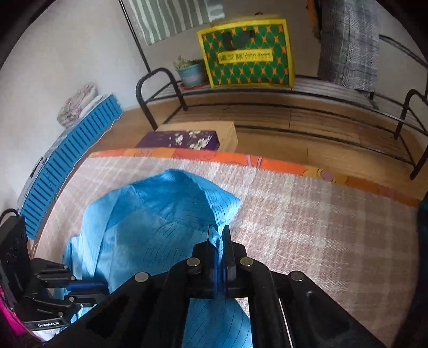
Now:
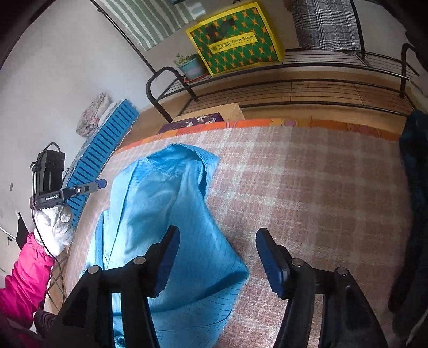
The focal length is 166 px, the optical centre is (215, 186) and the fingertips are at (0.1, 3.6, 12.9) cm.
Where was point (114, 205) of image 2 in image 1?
[88, 243]
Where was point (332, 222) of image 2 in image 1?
[367, 298]
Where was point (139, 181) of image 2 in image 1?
[121, 218]
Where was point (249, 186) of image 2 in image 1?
[286, 261]
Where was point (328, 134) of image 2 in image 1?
[364, 197]
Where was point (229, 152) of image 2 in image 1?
[256, 205]
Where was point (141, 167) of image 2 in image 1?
[125, 199]
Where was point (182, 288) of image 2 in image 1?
out of view
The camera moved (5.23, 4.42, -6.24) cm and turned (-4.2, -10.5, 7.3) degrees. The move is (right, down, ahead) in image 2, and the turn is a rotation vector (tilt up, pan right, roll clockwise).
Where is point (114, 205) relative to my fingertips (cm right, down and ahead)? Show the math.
Match in image 1: (88, 243)
Lens distortion: too large to triangulate
Estimated depth ~ 25.0 cm
Right of the camera ~ -17.6 cm
Down from the camera ~ 3.4 cm
Offset = (right, down, depth) - fingertips = (-17.6, 3.4, 25.0) - (0.1, 3.6, 12.9) = (-17.7, -0.2, 12.1) cm
Between the fingers? no
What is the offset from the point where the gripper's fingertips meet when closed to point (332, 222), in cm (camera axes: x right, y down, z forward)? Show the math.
Match in image 1: (367, 298)
Lens distortion: too large to triangulate
Estimated depth ~ 11.4 cm
Right of the camera ~ 10.1 cm
Down from the camera ~ 3.1 cm
Offset = (right, down, depth) - fingertips = (10.1, 3.1, 11.4) - (0.1, 3.6, 12.9) = (10.0, -0.5, -1.5) cm
Between the fingers? no
